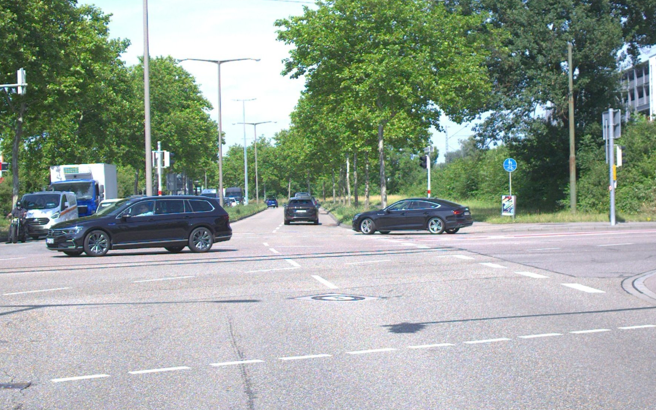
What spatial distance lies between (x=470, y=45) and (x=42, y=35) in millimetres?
19603

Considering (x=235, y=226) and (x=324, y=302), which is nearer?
(x=324, y=302)

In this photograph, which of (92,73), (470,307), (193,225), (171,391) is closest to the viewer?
(171,391)

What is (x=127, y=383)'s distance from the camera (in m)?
9.62

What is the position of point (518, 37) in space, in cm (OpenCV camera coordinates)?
(883, -770, 5911)

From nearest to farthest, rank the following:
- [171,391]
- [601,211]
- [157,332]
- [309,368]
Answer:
[171,391] → [309,368] → [157,332] → [601,211]

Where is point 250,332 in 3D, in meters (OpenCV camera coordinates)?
(-0.79, 1.29, 13.01)

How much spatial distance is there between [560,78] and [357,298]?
47922 millimetres

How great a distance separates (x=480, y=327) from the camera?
44.4 feet

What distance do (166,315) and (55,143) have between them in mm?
61405

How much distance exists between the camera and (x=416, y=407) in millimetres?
8654

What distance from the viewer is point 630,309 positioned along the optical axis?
15457 millimetres

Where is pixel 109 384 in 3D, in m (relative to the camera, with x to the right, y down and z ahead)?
(-1.66, 1.35, 9.68)

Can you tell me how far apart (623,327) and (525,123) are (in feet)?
178

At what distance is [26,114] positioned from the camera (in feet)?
219

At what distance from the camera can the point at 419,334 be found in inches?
507

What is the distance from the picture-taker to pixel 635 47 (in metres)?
61.9

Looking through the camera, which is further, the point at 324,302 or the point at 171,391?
the point at 324,302

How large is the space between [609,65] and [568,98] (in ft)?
15.6

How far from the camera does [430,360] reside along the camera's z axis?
1106 cm

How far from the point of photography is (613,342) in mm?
12258

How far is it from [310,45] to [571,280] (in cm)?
4114
